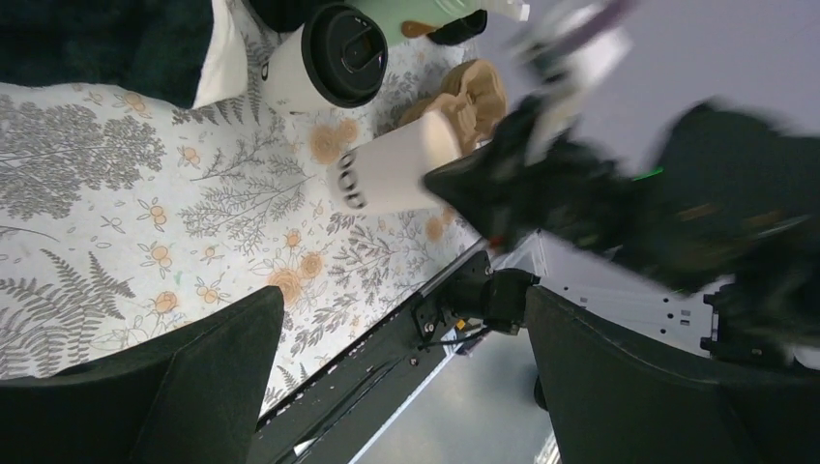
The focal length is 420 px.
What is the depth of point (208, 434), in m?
0.092
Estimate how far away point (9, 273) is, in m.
0.294
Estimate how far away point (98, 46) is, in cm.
27.9
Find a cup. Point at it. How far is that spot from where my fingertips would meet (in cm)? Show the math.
Where the fingertips would meet: pixel (405, 288), depth: about 14.9 cm
Cup: pixel (323, 70), depth: about 35.0 cm
Forward = object depth - fingertip depth = 35.0 - 14.9 = 20.1 cm
Right of the fingertips: about -7.3 cm
Down from the fingertips: about -15.9 cm
Distance = sqrt(forward^2 + right^2 + down^2) = sqrt(20.1^2 + (-7.3)^2 + (-15.9)^2) = 26.6 cm
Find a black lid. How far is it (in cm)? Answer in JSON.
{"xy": [342, 38], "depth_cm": 35.4}
